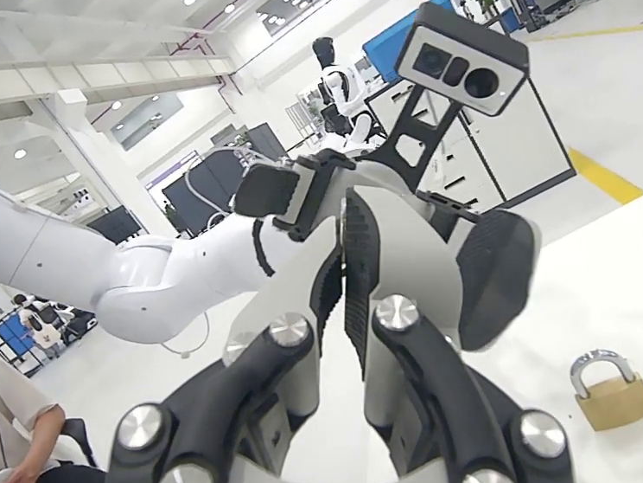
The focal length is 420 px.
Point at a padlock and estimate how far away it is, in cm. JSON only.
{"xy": [620, 400], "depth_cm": 26.4}
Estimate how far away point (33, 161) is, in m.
5.164
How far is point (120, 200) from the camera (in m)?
4.938
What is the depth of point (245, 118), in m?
5.817
